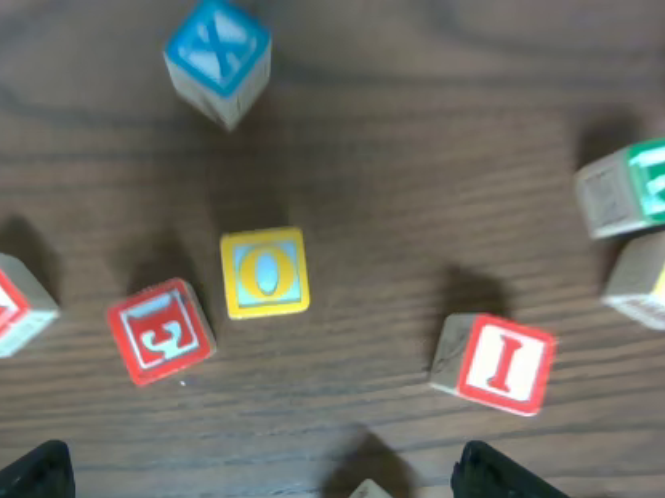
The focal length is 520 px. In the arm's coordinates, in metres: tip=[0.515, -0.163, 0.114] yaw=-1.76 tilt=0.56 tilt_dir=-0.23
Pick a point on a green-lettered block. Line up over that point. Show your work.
Green-lettered block: at (648, 186)
Going straight down, the gripper lands at: (248, 401)
Error right in the picture ≈ 0.145 m
Error up in the picture ≈ 0.082 m
Picture right, in the arm's axes = (cos(yaw), sin(yaw)) = (cos(-1.76), sin(-1.76)) = (-0.188, -0.982)
Picture up, in the arm's axes = (-sin(yaw), cos(yaw)) = (0.982, -0.188)
Move = error right × picture right + error up × picture up = 0.145 × (-0.188, -0.982) + 0.082 × (0.982, -0.188) = (0.053, -0.158) m
Target = tip + move = (0.515, -0.163) + (0.053, -0.158) = (0.568, -0.321) m
Length of the move = √(0.053² + (-0.158)²) = 0.167 m
Lined up before the move (within 0.02 m)? 0.167 ≥ 0.02, so no
